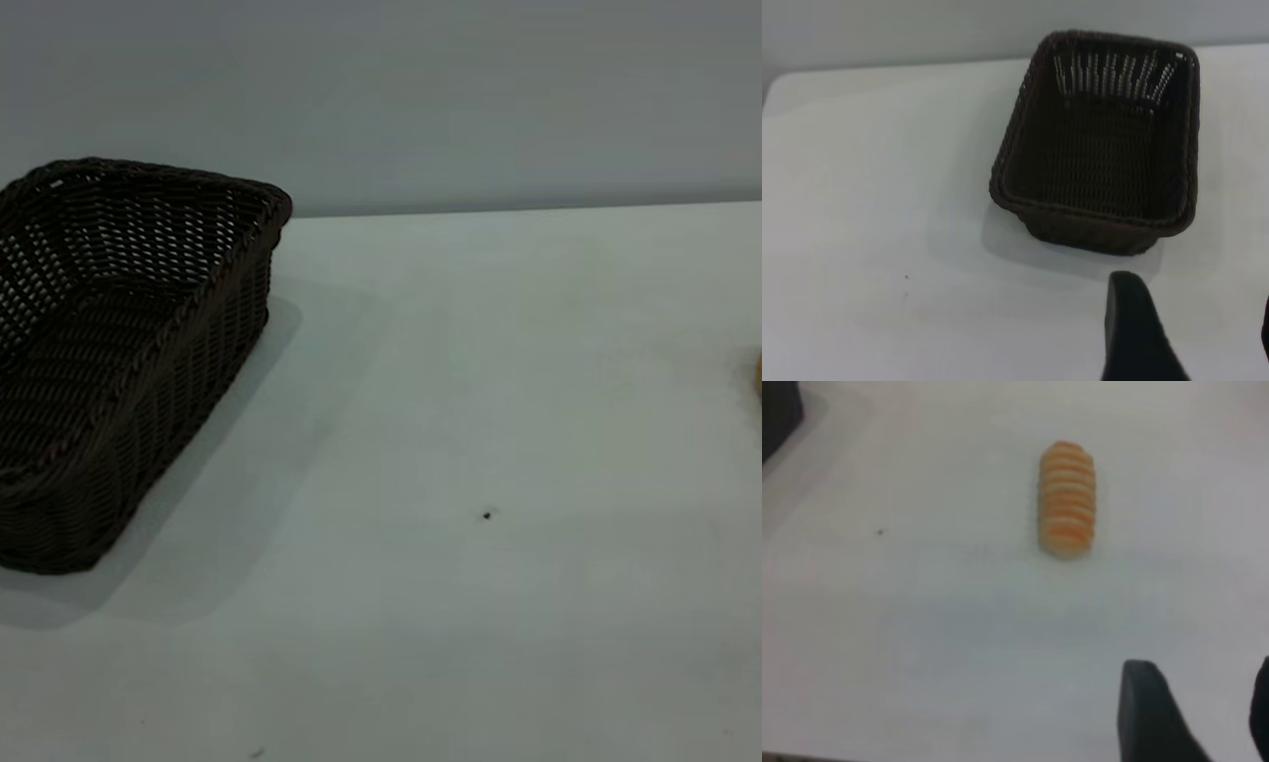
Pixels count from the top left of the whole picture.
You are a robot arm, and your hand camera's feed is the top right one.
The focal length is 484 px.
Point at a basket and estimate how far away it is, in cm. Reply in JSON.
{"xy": [1101, 151], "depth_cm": 61.4}
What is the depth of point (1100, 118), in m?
0.649
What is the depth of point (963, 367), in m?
0.463
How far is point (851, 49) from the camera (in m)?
0.735
